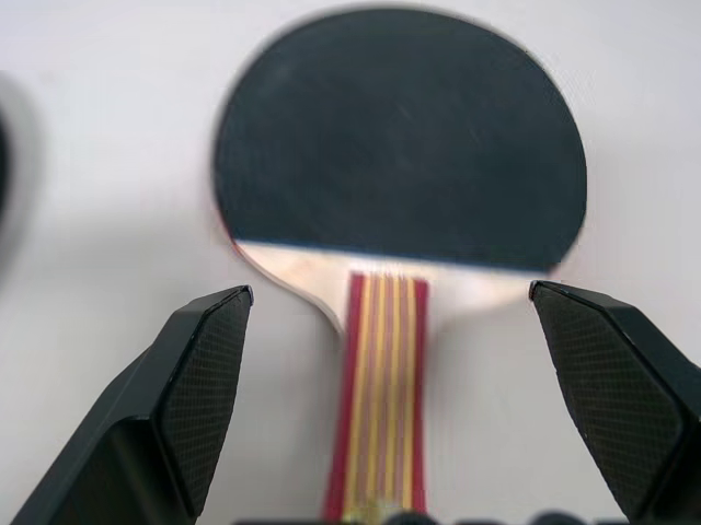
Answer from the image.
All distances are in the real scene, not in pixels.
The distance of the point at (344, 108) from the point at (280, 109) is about 2.5 centimeters.
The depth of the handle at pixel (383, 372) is 13.4 centimeters.
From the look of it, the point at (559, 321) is 9.5 centimeters from the camera.
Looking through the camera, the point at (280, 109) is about 17.2 centimeters away.
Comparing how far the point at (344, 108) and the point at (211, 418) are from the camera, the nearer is the point at (211, 418).
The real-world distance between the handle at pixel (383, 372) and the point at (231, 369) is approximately 5.7 centimeters.
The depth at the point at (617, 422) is 7.3 centimeters.
